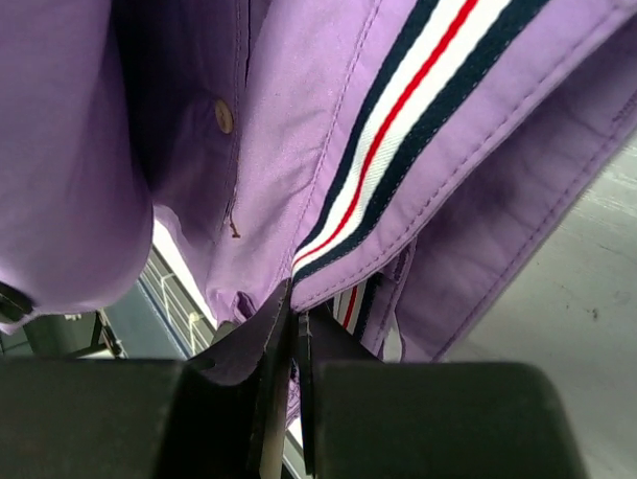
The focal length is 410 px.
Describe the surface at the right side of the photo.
A plain, light grey surface
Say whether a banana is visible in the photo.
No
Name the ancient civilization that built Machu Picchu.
The Inca
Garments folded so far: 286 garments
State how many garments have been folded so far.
286 garments
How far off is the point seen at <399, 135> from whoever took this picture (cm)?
8.9
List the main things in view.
Purple fabric with a striped band and a button, dark gripper jaws, and a pale grey surface.
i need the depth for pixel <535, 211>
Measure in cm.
9.3
